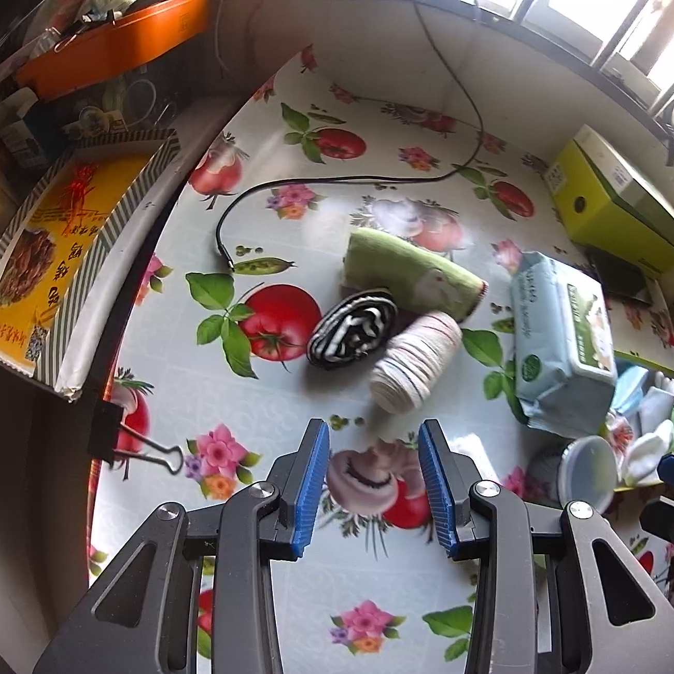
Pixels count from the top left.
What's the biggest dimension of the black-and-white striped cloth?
Approx. 7.7 cm.
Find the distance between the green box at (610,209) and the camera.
Approx. 30.2 cm.
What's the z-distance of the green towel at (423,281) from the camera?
Approx. 23.8 cm.
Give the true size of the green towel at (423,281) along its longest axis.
Approx. 10.8 cm.
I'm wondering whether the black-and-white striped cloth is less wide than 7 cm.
Yes.
